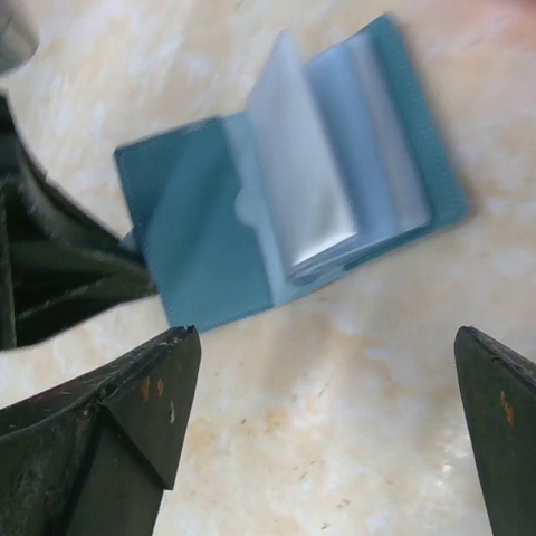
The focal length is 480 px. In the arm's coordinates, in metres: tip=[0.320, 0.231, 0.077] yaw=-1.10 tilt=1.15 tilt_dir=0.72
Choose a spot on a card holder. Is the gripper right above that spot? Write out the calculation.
Card holder: at (278, 192)
Spot straight below the gripper: (397, 349)
Error right in the picture ≈ -0.048 m
Error up in the picture ≈ 0.071 m
Picture right, in the arm's axes = (cos(yaw), sin(yaw)) = (cos(-1.10), sin(-1.10)) = (0.454, -0.891)
Picture up, in the arm's axes = (-sin(yaw), cos(yaw)) = (0.891, 0.454)
Move = error right × picture right + error up × picture up = -0.048 × (0.454, -0.891) + 0.071 × (0.891, 0.454) = (0.041, 0.075) m
Target = tip + move = (0.320, 0.231) + (0.041, 0.075) = (0.361, 0.306) m
Distance to move = √(0.041² + 0.075²) = 0.085 m
Lined up (within 0.02 m)? 0.085 ≥ 0.02, so no
